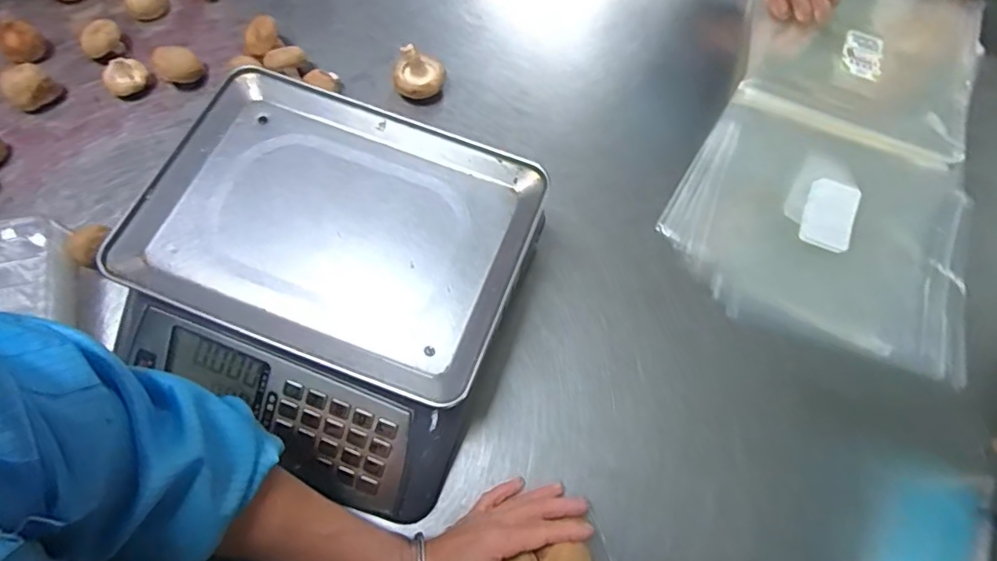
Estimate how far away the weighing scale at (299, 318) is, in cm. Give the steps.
Endpoints: (104, 243), (474, 384)
Physical size ~ 38.1 cm
Apparent size = sqrt((474 - 104)**2 + (384 - 243)**2) = 396 px
Focal length ~ 550 px
Depth = focal length * physical size / apparent size = 550 * 38.1 / 396 = 52.9 cm
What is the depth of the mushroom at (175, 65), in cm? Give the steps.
Endpoints: (152, 65), (204, 65)
Physical size ~ 6.0 cm
Apparent size = 204 - 152 = 52 px
Depth = focal length * physical size / apparent size = 550 * 6.0 / 52 = 63.5 cm
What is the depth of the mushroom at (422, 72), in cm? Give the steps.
Endpoints: (412, 43), (412, 100)
Physical size ~ 6.8 cm
Apparent size = 100 - 43 = 57 px
Depth = focal length * physical size / apparent size = 550 * 6.8 / 57 = 65.6 cm
